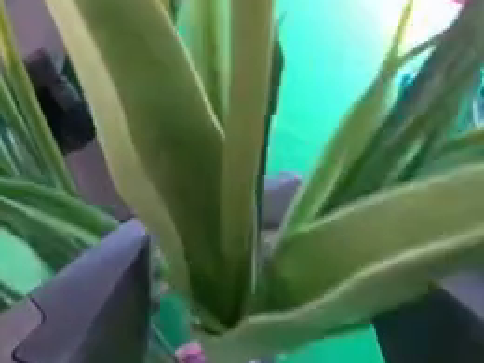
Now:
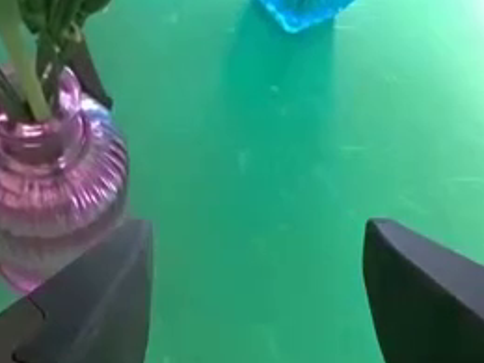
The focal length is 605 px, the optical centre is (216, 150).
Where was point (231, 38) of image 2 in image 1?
hidden
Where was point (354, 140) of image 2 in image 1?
out of view
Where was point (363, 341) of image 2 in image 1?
out of view
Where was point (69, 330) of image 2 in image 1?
on the gripper
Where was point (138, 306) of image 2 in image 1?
on the gripper
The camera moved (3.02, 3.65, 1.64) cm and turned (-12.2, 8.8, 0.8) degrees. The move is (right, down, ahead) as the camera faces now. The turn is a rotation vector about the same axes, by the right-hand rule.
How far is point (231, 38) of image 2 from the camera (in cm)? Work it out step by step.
In image 1: hidden, so can't triangulate
Estimated depth ≈ 36.9 cm
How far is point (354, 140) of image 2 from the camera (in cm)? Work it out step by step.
In image 1: out of view, so can't triangulate
Estimated depth ≈ 34.4 cm
